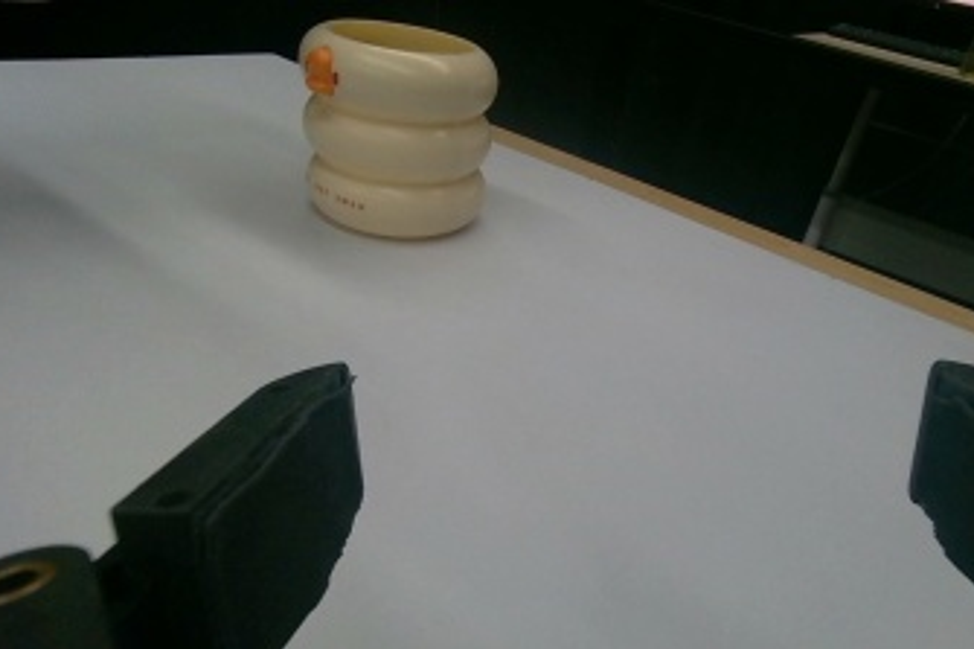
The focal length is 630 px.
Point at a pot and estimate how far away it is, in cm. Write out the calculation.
Pixel: (396, 129)
Opposite edges: (303, 129), (487, 129)
Apparent size = 487 − 303 = 184 px
Physical size ≈ 9.6 cm
Distance from the camera = focal length × physical size / apparent size = 630 × 9.6 / 184 = 32.9 cm
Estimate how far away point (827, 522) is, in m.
0.232
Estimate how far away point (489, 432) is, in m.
0.241
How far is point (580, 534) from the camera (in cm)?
20.8
